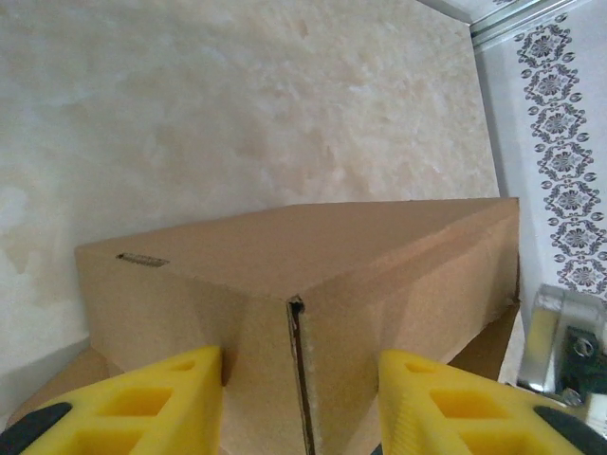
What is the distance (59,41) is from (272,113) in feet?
0.469

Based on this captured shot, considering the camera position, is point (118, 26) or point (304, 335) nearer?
point (304, 335)

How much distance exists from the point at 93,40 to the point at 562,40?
63.4 cm

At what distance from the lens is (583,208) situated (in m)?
0.551

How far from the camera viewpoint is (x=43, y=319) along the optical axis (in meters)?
0.180

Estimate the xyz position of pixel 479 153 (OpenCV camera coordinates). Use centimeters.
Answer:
(26.3, -11.2, 53.6)

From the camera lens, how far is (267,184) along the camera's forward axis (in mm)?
279

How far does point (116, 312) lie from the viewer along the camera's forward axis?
0.152 m

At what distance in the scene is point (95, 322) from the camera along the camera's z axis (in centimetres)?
18.0

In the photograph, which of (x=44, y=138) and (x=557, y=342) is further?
(x=44, y=138)

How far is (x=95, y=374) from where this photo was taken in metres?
0.183

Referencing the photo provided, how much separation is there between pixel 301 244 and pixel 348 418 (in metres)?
0.059

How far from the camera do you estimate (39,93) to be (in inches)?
7.45

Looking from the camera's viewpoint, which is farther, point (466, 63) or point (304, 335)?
point (466, 63)

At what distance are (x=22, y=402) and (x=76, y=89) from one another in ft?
0.523

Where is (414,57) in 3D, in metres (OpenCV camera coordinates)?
(0.142, -0.208, 0.446)

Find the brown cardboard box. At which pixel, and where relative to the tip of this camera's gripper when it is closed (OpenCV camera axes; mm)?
(313,256), offset (4, -27, 12)

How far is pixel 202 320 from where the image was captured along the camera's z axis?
0.322 feet
